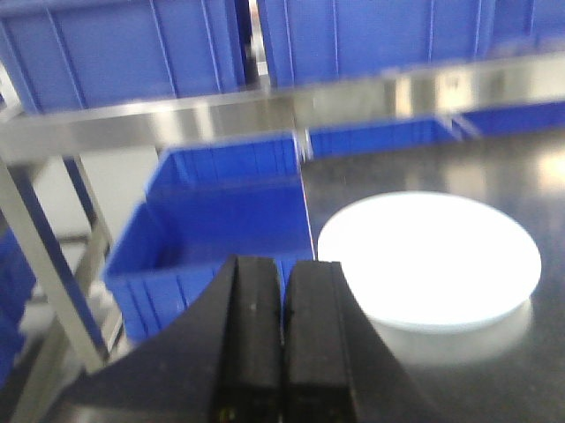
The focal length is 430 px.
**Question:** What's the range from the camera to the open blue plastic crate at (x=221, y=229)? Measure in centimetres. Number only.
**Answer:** 119.7

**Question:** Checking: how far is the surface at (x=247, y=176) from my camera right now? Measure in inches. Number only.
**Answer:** 57.8

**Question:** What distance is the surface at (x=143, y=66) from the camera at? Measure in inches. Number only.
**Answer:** 24.2

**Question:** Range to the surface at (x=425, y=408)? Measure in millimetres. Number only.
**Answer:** 65

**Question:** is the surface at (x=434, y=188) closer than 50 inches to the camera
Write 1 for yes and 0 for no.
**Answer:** 1

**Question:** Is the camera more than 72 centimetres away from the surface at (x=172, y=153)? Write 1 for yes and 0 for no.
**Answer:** 1

